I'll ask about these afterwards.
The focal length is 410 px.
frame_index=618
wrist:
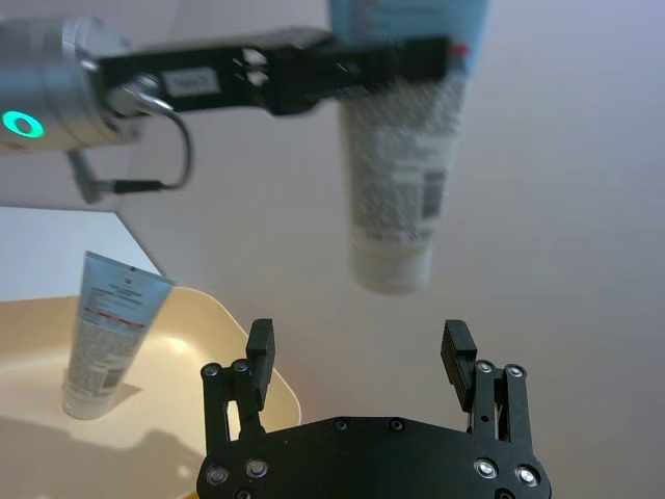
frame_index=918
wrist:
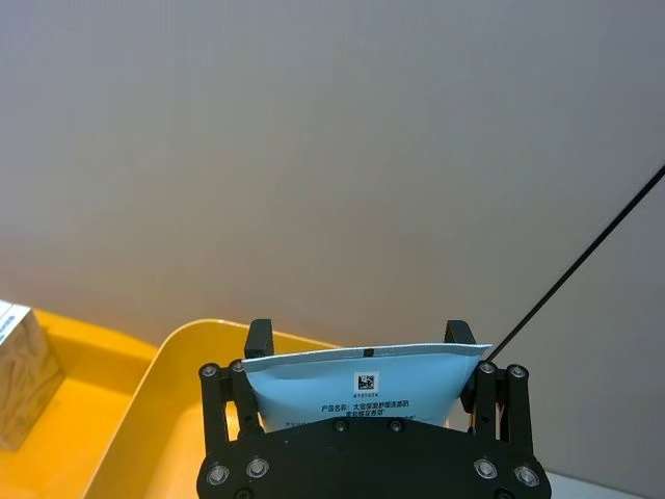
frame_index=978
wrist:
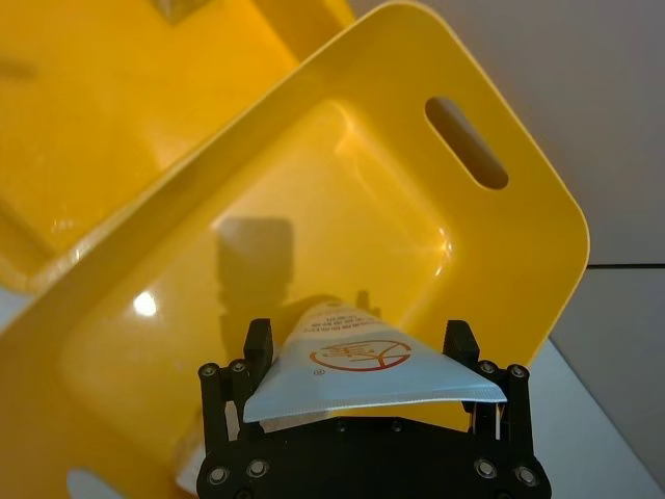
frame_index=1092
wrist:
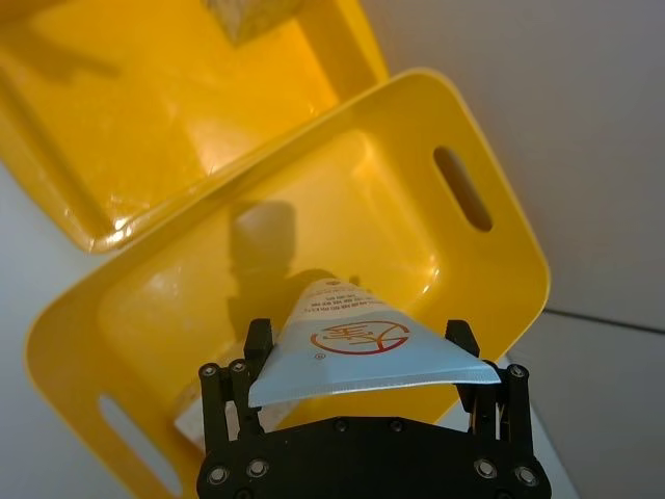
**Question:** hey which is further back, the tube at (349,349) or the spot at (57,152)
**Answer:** The spot at (57,152).

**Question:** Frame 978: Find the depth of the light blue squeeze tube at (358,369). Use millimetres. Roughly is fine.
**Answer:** About 143 millimeters.

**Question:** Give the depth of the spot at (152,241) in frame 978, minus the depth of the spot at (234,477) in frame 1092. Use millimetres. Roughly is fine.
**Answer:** 160 millimeters.

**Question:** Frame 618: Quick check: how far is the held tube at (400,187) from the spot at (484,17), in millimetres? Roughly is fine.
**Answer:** About 80 millimeters.

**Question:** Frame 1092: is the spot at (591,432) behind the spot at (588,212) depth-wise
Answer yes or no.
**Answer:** Yes.

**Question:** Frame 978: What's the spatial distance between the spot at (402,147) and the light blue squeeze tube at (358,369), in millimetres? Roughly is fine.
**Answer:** About 223 millimeters.

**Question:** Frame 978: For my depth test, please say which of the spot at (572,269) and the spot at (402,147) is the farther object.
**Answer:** The spot at (402,147).

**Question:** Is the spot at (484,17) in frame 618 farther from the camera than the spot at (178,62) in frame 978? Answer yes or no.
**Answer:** No.

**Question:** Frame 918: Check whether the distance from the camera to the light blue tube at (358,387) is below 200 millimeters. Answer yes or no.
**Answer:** Yes.

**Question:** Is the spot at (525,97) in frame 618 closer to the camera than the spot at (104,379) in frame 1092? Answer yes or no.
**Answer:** No.

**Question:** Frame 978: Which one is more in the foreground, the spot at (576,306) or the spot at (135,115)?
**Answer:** The spot at (135,115).

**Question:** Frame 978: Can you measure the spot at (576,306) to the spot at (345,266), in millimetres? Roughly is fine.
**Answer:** About 200 millimeters.

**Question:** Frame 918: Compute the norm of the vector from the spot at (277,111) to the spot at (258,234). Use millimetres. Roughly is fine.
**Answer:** About 83 millimeters.

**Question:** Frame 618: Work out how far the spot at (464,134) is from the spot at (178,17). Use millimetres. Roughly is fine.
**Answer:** About 546 millimeters.

